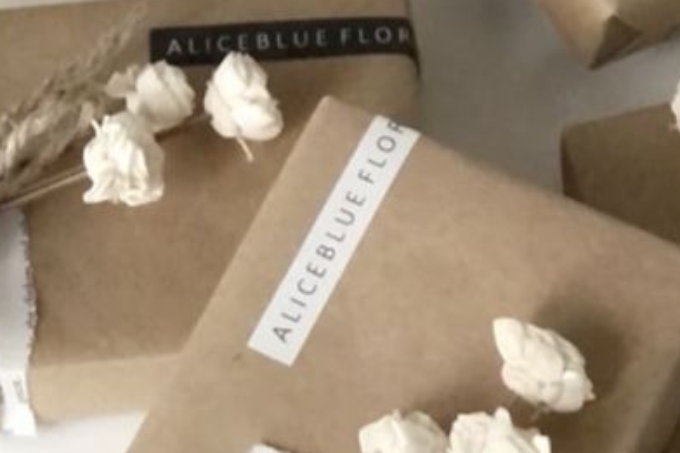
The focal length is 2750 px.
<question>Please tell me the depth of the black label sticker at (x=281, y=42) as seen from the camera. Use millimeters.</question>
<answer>614 millimeters, roughly.</answer>
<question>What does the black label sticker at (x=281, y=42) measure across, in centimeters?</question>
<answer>That'd be about 0.9 centimeters.</answer>
